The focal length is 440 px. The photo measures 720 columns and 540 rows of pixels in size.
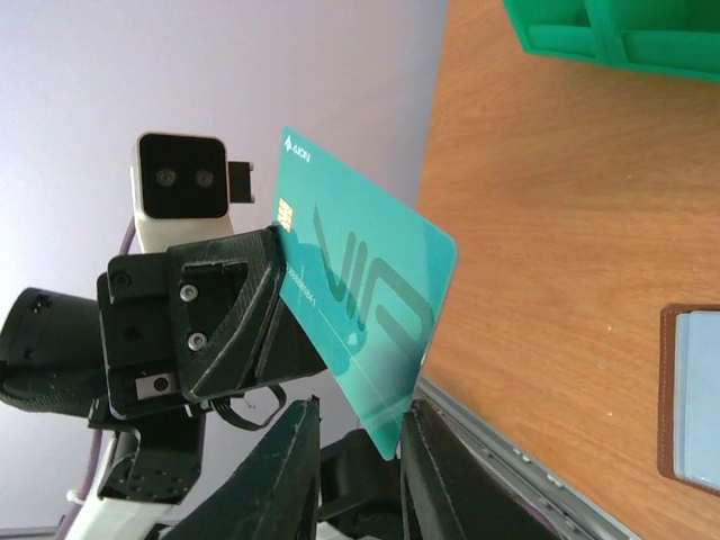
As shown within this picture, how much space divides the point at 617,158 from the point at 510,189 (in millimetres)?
126

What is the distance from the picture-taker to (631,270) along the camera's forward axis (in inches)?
12.19

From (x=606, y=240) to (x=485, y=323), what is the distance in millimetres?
163

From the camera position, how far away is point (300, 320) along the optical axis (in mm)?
134

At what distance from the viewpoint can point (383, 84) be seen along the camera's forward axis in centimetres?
70.2

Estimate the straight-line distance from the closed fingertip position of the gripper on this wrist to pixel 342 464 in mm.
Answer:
341

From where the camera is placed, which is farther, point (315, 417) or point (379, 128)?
point (379, 128)

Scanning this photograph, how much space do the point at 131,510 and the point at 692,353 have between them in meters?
0.382

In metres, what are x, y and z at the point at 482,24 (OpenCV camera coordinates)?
(0.156, -0.302, 0.545)

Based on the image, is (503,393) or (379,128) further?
(379,128)

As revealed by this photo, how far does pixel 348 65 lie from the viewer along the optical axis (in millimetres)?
683

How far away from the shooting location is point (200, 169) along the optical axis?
0.219 meters

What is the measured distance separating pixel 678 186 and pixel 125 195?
622mm

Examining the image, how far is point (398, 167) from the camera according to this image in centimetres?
72.6

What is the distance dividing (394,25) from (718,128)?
0.547 m

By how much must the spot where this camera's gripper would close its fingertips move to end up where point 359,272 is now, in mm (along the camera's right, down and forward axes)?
(0, -32, 9)

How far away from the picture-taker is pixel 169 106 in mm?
614

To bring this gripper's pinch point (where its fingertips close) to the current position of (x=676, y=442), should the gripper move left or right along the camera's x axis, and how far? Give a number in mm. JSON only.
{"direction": "right", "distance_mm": 188}

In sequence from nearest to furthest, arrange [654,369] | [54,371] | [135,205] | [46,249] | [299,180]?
[299,180], [135,205], [54,371], [654,369], [46,249]

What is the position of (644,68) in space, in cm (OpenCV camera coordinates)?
(18.6, -12.8, 28.3)

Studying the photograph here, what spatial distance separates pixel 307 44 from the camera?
2.170 feet

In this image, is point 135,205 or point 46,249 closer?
point 135,205

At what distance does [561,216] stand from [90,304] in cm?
36.1

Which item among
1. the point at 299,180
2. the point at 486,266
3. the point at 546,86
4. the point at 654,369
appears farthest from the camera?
the point at 486,266

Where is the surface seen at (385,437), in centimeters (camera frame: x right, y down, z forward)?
(0.7, 3.9, 10.1)

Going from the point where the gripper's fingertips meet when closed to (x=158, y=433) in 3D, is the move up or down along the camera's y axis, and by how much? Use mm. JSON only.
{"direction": "down", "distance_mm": 73}

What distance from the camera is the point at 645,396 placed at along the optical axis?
288 millimetres
